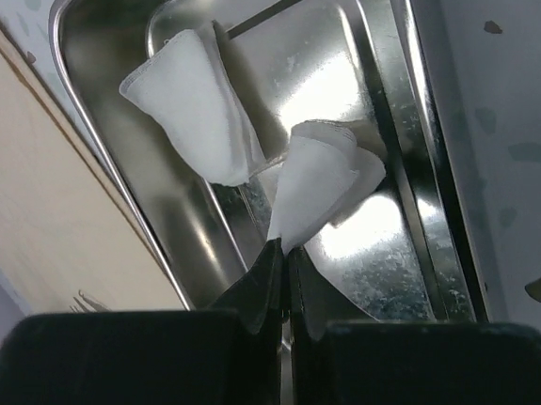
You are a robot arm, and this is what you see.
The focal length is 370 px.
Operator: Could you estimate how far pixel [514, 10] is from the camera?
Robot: 9.9 cm.
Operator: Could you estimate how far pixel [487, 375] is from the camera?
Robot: 2.9 cm.
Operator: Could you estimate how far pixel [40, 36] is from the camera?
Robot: 25.4 cm.
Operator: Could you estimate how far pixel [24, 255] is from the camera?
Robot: 55.0 cm.
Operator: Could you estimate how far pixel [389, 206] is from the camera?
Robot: 14.9 cm.
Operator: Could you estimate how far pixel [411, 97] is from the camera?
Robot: 12.5 cm.
